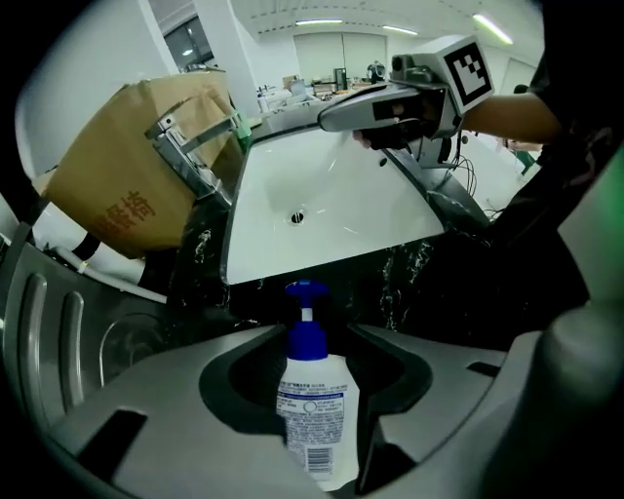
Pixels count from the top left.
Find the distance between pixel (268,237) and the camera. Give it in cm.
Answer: 20.9 centimetres
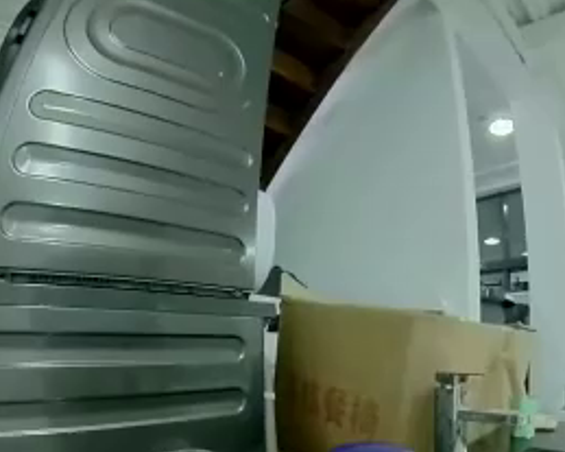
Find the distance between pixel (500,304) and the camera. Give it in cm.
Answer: 139.5 centimetres
